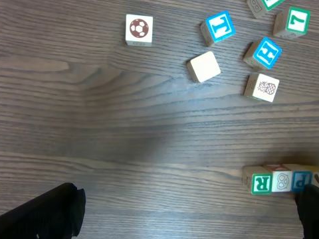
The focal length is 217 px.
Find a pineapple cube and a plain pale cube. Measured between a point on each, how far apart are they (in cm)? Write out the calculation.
Pineapple cube: pixel (262, 86), depth: about 27.9 cm
Plain pale cube: pixel (203, 66), depth: about 26.4 cm
Gap across the image: about 8.0 cm
Depth gap = 27.9 - 26.4 = 1.5 cm
Straight-line distance = sqrt(gap across the image^2 + depth gap^2) = sqrt(8.0^2 + 1.5^2) = 8.1 cm
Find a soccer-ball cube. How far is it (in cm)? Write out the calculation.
Position in the image: (139, 29)
Edges: (125, 29), (152, 30)
Size in pixels = sqrt((152 - 125)^2 + (30 - 29)^2) = 27 px
Actual size: about 3.1 cm
Distance = focal length * actual size / size in pixels = 217 * 3.1 / 27 = 24.9 cm
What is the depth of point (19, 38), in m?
0.259
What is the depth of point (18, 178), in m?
0.279
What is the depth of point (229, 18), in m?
0.261
